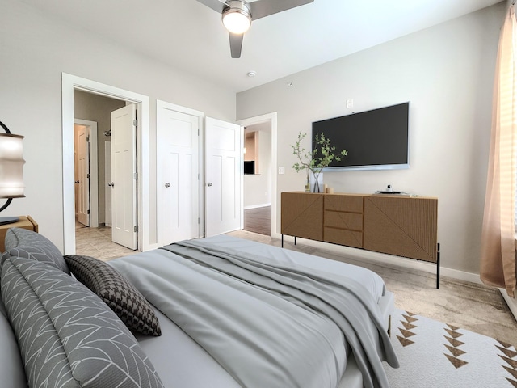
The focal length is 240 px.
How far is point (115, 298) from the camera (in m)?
0.753
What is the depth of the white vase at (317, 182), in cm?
329.5
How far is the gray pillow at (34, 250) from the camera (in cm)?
93.1
